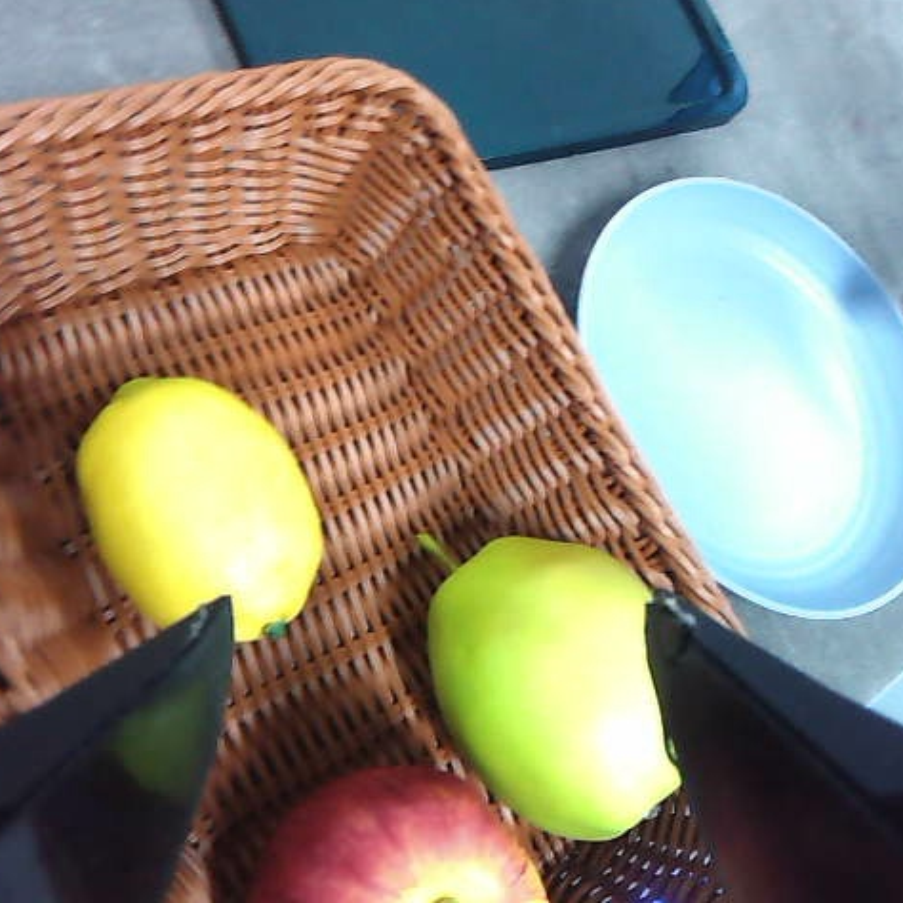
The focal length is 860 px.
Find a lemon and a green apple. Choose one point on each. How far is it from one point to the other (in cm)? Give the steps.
Lemon: at (197, 505), depth ≈ 21.8 cm
Green apple: at (547, 684), depth ≈ 23.4 cm
Difference across the image ≈ 10.3 cm
Depth difference = 23.4 - 21.8 = 1.6 cm
Distance = sqrt(difference across the image^2 + depth difference^2) = sqrt(10.3^2 + 1.6^2) = 10.4 cm
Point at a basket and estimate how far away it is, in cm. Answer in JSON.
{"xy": [393, 239], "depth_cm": 31.3}
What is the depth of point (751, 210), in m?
0.424
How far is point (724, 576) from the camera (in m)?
0.356
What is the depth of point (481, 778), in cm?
25.7
